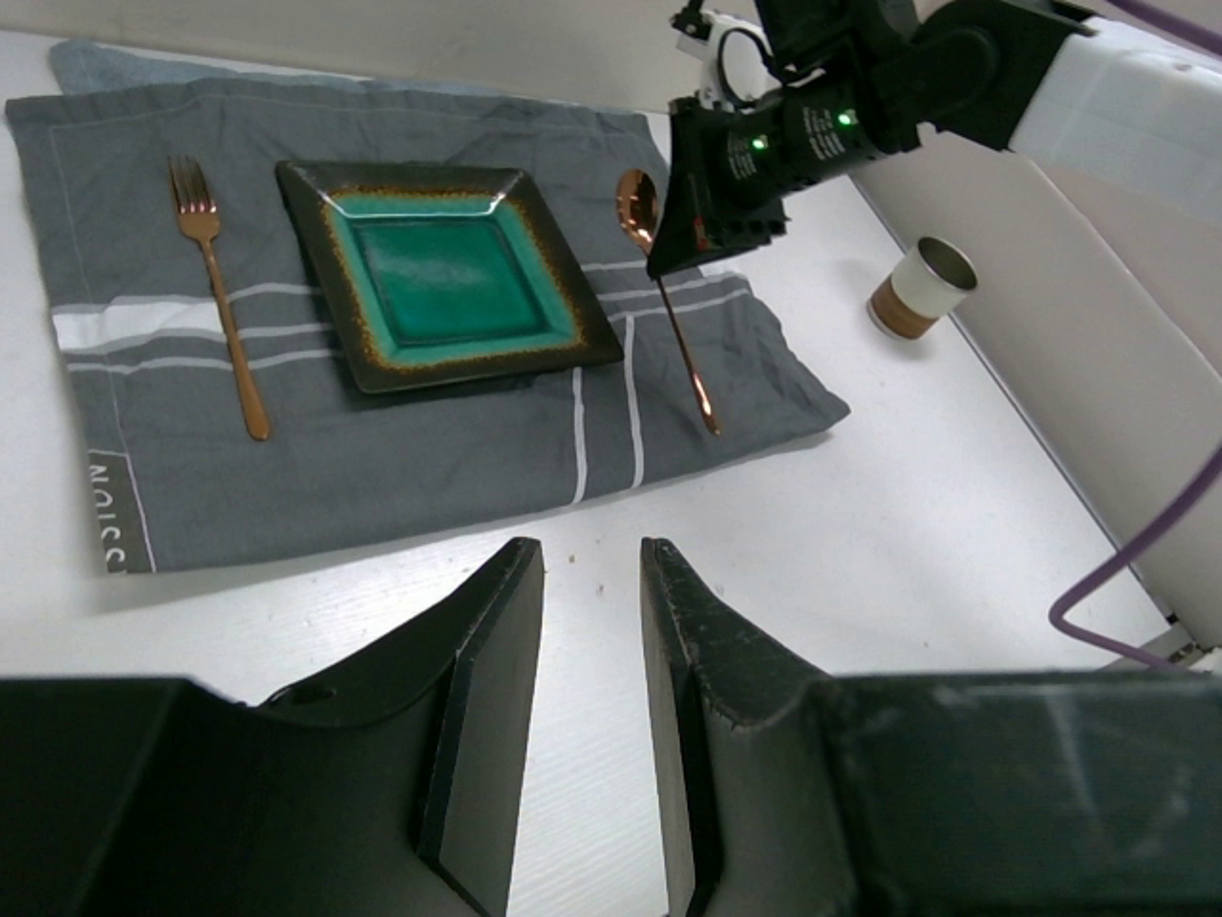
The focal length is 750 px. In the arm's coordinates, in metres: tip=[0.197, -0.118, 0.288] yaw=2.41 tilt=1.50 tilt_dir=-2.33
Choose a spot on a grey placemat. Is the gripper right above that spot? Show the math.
Grey placemat: pixel (358, 469)
Where the gripper would land: (389, 809)
Gap right in the picture ~ -0.050 m
Gap up in the picture ~ 0.181 m
Picture right, in the arm's axes = (cos(yaw), sin(yaw)) = (cos(2.41), sin(2.41)) = (-0.744, 0.668)
Picture up, in the arm's axes = (-sin(yaw), cos(yaw)) = (-0.668, -0.744)
Move = gap right * picture right + gap up * picture up = -0.050 * (-0.744, 0.668) + 0.181 * (-0.668, -0.744) = (-0.084, -0.168) m
Target = tip + move = (0.197, -0.118) + (-0.084, -0.168) = (0.113, -0.286) m
Distance to move = sqrt((-0.084)**2 + (-0.168)**2) = 0.188 m
Lined up (within 0.02 m)? 0.188 >= 0.02, so no
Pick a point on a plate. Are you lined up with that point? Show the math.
Plate: pixel (451, 277)
Where the gripper would land: (389, 809)
Gap right in the picture ~ -0.017 m (measured in the arm's xy plane; from this camera angle, the point appears right of the landing spot)
Gap up in the picture ~ 0.361 m
Picture right, in the arm's axes = (cos(yaw), sin(yaw)) = (cos(2.41), sin(2.41)) = (-0.744, 0.668)
Picture up, in the arm's axes = (-sin(yaw), cos(yaw)) = (-0.668, -0.744)
Move = gap right * picture right + gap up * picture up = -0.017 * (-0.744, 0.668) + 0.361 * (-0.668, -0.744) = (-0.229, -0.280) m
Target = tip + move = (0.197, -0.118) + (-0.229, -0.280) = (-0.032, -0.398) m
Distance to move = sqrt((-0.229)**2 + (-0.280)**2) = 0.362 m
Lined up (within 0.02 m)? 0.362 >= 0.02, so no
